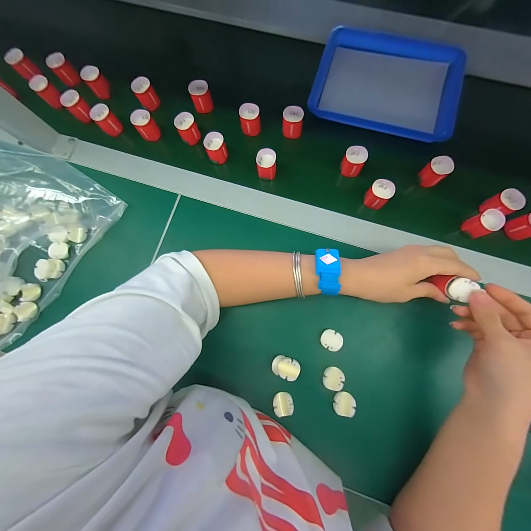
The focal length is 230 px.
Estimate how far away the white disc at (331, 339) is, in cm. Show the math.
Edge pixels: (320, 340), (343, 340)
Real span: about 3.1 cm
Span in the image = 343 - 320 = 23 px
Distance from the camera = focal length * real span / span in the image = 230 * 3.1 / 23 = 31.0 cm
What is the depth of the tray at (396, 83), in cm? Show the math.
Edge pixels: (318, 68), (460, 99)
Real span: about 23.6 cm
Span in the image = sqrt((460 - 318)^2 + (99 - 68)^2) = 145 px
Distance from the camera = focal length * real span / span in the image = 230 * 23.6 / 145 = 37.4 cm
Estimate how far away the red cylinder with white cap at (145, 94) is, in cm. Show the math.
Edge pixels: (135, 78), (157, 109)
Real span: about 6.3 cm
Span in the image = sqrt((157 - 135)^2 + (109 - 78)^2) = 38 px
Distance from the camera = focal length * real span / span in the image = 230 * 6.3 / 38 = 38.1 cm
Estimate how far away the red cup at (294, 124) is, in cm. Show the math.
Edge pixels: (293, 105), (292, 139)
Real span: about 5.3 cm
Span in the image = sqrt((293 - 292)^2 + (139 - 105)^2) = 34 px
Distance from the camera = focal length * real span / span in the image = 230 * 5.3 / 34 = 35.9 cm
